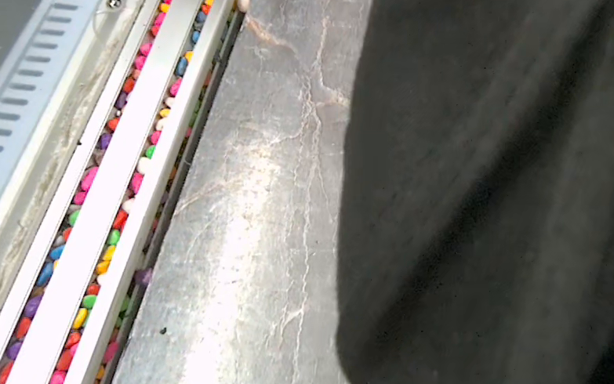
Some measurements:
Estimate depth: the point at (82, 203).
~0.379 meters.
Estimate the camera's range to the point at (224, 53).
~0.425 meters.
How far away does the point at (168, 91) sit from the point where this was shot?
~0.404 meters.
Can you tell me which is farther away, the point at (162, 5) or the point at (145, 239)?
The point at (162, 5).
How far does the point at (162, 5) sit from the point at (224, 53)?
~0.058 meters.
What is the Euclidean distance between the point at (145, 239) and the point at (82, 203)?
~0.046 meters.
